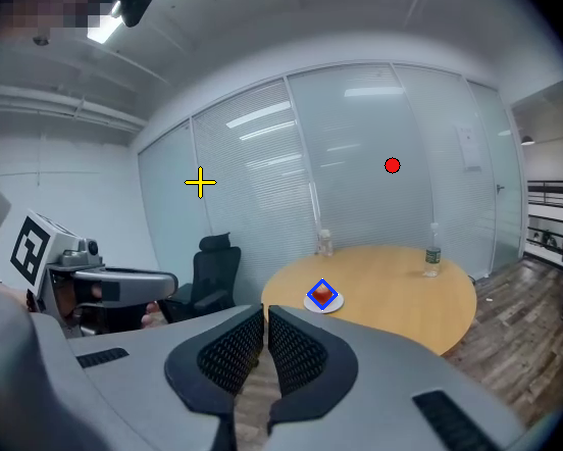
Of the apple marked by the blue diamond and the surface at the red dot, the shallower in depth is the apple marked by the blue diamond.
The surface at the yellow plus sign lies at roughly 1.42 metres from the camera.
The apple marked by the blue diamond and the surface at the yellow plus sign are 1.50 metres apart.
